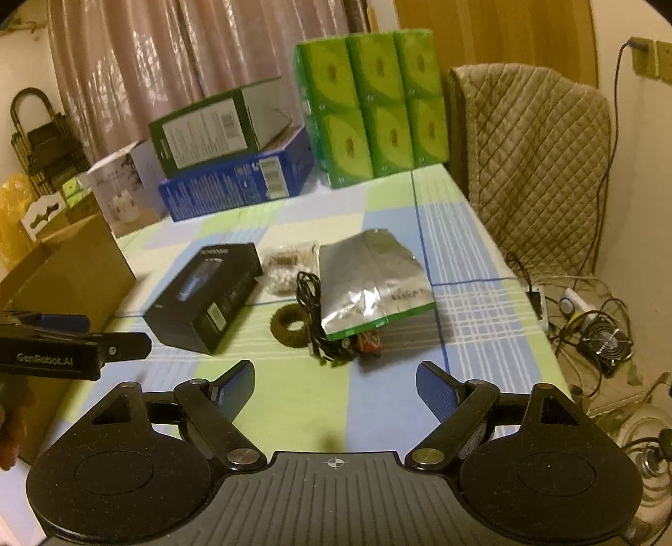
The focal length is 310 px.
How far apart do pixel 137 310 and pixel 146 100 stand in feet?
5.135

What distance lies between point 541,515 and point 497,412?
4.6cm

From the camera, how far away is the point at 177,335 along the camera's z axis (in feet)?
0.920

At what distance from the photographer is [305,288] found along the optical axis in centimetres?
28.8

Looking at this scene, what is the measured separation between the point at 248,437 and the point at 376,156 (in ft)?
1.553

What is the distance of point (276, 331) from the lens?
280 millimetres

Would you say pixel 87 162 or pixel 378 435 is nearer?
pixel 378 435

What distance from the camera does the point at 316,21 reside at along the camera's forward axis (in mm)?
1005

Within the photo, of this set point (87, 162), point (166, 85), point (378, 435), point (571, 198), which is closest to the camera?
point (378, 435)

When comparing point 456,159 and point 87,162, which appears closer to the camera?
point 456,159

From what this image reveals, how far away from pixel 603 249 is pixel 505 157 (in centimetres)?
40.8

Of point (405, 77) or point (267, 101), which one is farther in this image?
point (267, 101)

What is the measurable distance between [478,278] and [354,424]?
7.43 inches

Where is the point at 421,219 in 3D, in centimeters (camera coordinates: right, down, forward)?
(11.4, -9.5, 39.7)

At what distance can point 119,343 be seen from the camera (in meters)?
0.165

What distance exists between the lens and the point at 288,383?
0.803 feet

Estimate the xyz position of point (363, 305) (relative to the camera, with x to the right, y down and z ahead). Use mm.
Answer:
(20, 10, 220)

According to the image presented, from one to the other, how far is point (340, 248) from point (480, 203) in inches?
17.95

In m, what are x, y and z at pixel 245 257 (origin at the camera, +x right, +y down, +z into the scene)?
(-0.099, -0.036, 0.331)

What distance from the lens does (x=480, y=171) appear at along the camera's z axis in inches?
22.54

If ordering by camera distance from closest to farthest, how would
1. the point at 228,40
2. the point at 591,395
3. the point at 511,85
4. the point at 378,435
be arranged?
the point at 378,435 < the point at 591,395 < the point at 511,85 < the point at 228,40

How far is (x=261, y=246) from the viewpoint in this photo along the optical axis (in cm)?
42.4

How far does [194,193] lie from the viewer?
53.7cm
